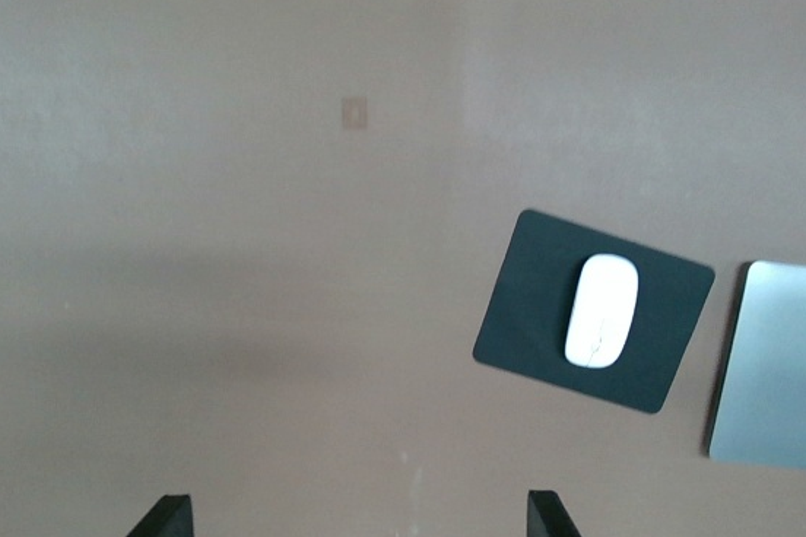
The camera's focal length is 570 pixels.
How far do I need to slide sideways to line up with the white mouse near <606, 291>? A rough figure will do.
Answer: 21 cm right
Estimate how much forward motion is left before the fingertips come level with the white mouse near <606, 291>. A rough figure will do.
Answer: 38 cm
